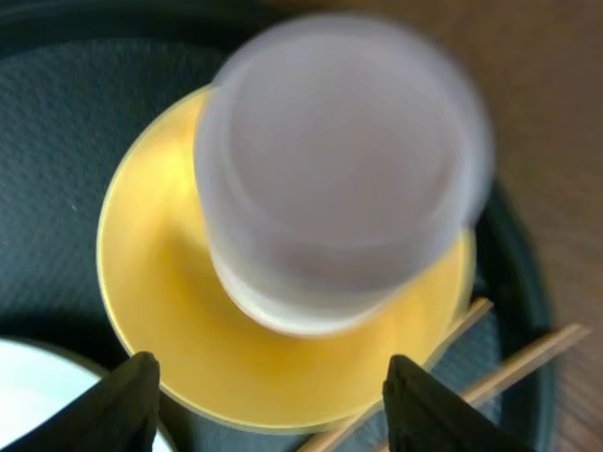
Shift needed to aim at the cup, excluding any forward motion, in metres? Count right and up as positive.
Answer:
(0.023, 0.040)
Along the viewing direction, how far away is the plate at [265, 381], in metres?
Answer:
0.164
Tell me how the hand must move, in its own frame, to be at the black tray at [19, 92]. In metres, please. Use signs: + is right and up and forward.
Answer:
(-0.105, 0.051, 0.104)
Should the arm shift up or down, in the image from its camera, to be aimed at the plate at [265, 381]?
Answer:
down
How much does the wrist need to advance for the fingertips to be even with the cup, in metres?
Answer:
0.052
